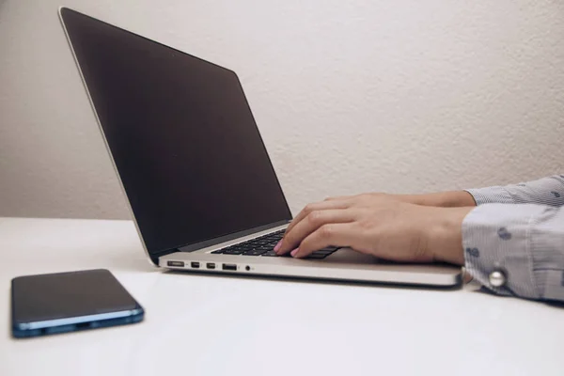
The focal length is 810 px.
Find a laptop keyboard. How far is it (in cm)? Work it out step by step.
Position in the image: (268, 247)
Edge pixels: (211, 252), (336, 249)
Apparent size = sqrt((336 - 211)**2 + (252 - 249)**2) = 125 px
True size ~ 9.8 cm
Distance = focal length * true size / apparent size = 810 * 9.8 / 125 = 63.5 cm
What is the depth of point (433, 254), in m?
0.551
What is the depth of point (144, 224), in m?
0.579
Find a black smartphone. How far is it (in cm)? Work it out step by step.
Position in the image: (70, 303)
Edge pixels: (11, 305), (135, 301)
Apparent size = sqrt((135 - 11)**2 + (305 - 301)**2) = 124 px
True size ~ 7.1 cm
Distance = focal length * true size / apparent size = 810 * 7.1 / 124 = 46.4 cm
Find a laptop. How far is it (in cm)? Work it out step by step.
Position in the image: (200, 163)
Edge pixels: (59, 13), (457, 284)
Apparent size = sqrt((457 - 59)**2 + (284 - 13)**2) = 482 px
True size ~ 38.4 cm
Distance = focal length * true size / apparent size = 810 * 38.4 / 482 = 64.5 cm
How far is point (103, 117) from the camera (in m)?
0.580
